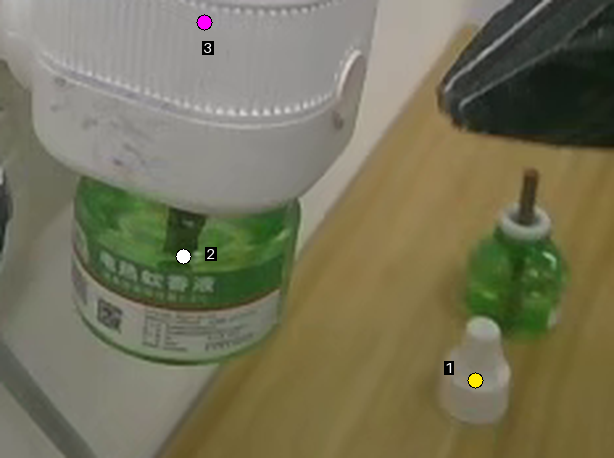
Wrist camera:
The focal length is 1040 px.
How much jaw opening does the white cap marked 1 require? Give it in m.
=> The white cap marked 1: about 0.027 meters.
